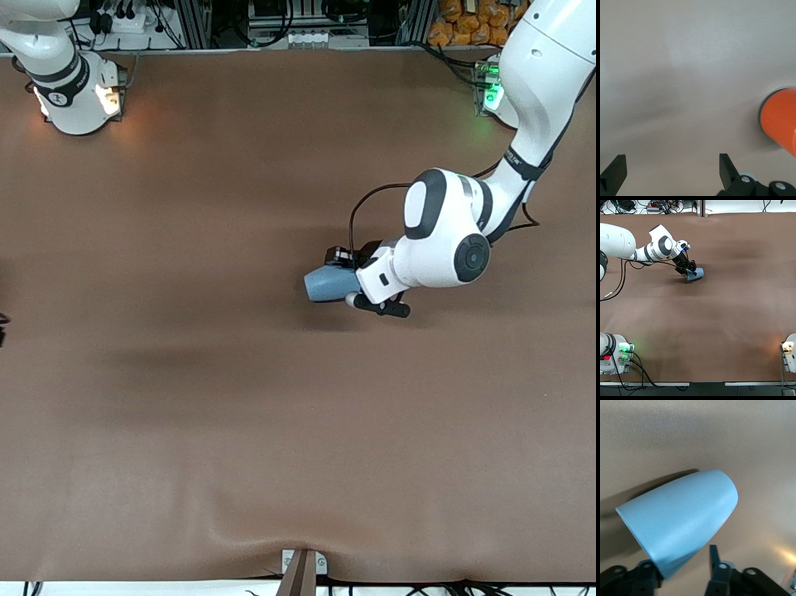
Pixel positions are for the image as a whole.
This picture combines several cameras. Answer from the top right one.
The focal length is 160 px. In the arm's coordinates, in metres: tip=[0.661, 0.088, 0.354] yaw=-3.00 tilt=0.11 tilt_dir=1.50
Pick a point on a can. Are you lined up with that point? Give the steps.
Can: at (788, 122)
Where the gripper would land: (681, 93)
Error right in the picture ~ 0.273 m
Error up in the picture ~ -0.055 m
Picture right, in the arm's axes = (cos(yaw), sin(yaw)) = (cos(-3.00), sin(-3.00)) = (-0.990, -0.141)
Picture up, in the arm's axes = (-sin(yaw), cos(yaw)) = (0.141, -0.990)
Move = error right * picture right + error up * picture up = 0.273 * (-0.990, -0.141) + (-0.055) * (0.141, -0.990) = (-0.278, 0.016) m
Target = tip + move = (0.661, 0.088) + (-0.278, 0.016) = (0.383, 0.104) m
Distance to move = sqrt((-0.278)**2 + 0.016**2) = 0.278 m
Lined up (within 0.02 m)? 0.278 >= 0.02, so no
